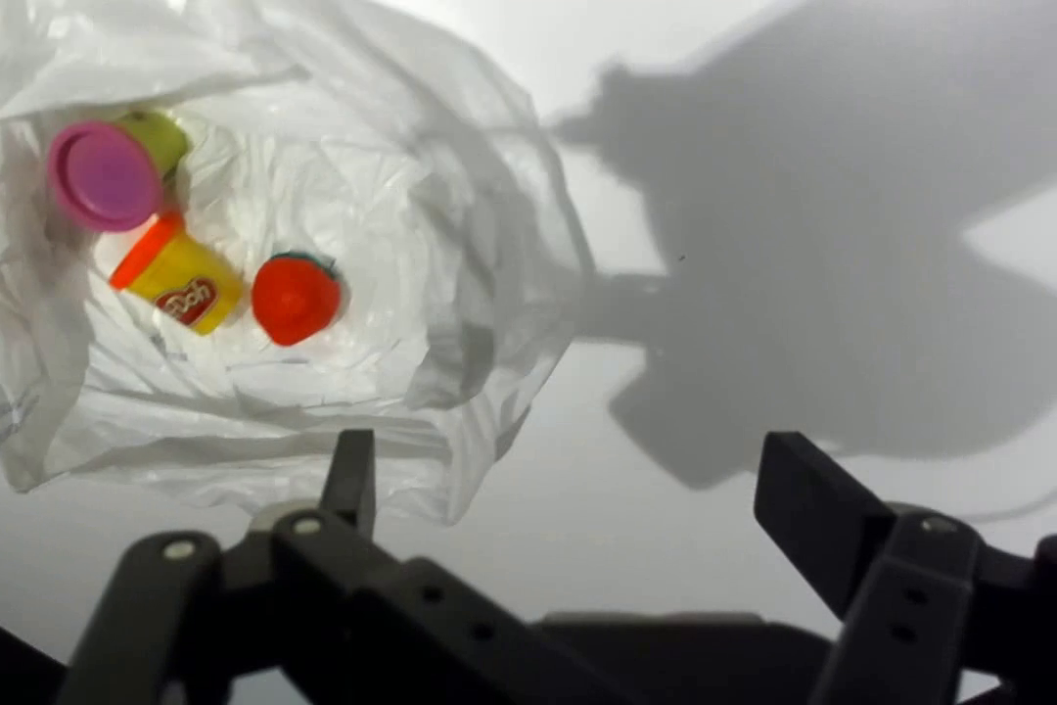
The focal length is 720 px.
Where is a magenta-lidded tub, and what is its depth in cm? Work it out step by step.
Pixel: (112, 174)
Endpoints: (110, 123), (130, 230)
Span in pixels = sqrt((130 - 110)^2 + (230 - 123)^2) = 109 px
True span ≈ 4.8 cm
Depth = focal length * true span / span in pixels = 720 * 4.8 / 109 = 31.7 cm
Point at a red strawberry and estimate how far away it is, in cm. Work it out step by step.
Pixel: (296, 301)
Endpoints: (258, 322), (330, 269)
Span in pixels = sqrt((330 - 258)^2 + (322 - 269)^2) = 89 px
True span ≈ 4.6 cm
Depth = focal length * true span / span in pixels = 720 * 4.6 / 89 = 37.2 cm
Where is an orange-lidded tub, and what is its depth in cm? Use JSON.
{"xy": [180, 280], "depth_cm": 37.1}
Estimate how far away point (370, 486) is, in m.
0.14
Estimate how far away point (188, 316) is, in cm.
38.1
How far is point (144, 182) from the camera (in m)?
0.33
